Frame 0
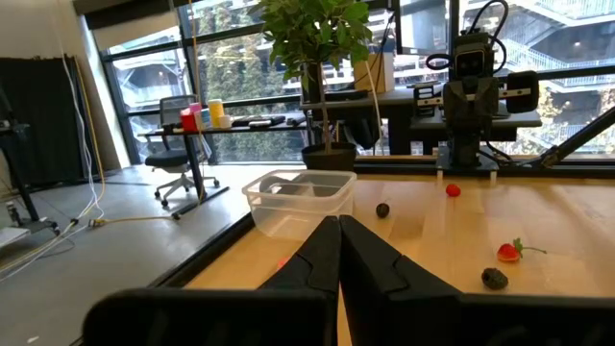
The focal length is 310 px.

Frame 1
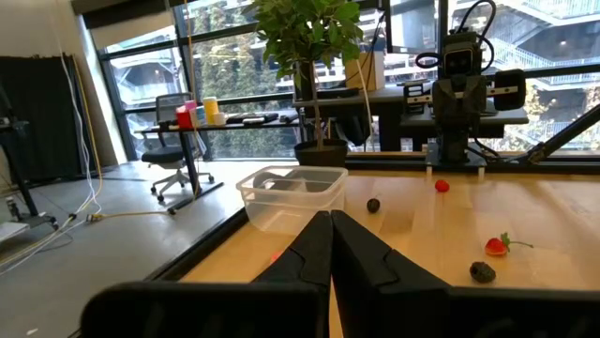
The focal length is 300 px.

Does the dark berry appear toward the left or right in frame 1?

right

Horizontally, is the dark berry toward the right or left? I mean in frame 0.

right

